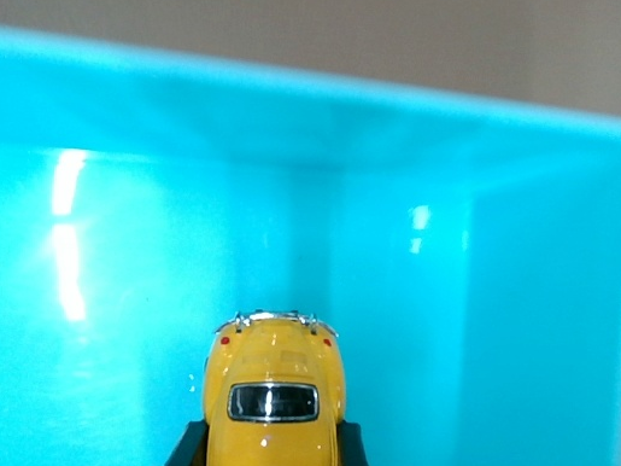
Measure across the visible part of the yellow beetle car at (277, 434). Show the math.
Actual size: about 3.5 cm
Edges: (209, 434), (335, 434)
Size in pixels = 335 - 209 = 126 px
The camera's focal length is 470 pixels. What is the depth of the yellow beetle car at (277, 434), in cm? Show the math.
Depth = focal length * actual size / size in pixels = 470 * 3.5 / 126 = 13.1 cm
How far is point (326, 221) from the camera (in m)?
0.237
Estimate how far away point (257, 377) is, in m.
0.128
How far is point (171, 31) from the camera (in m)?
0.219
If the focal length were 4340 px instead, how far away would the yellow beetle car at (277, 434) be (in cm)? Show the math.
Depth = focal length * actual size / size in pixels = 4340 * 3.5 / 126 = 120.6 cm
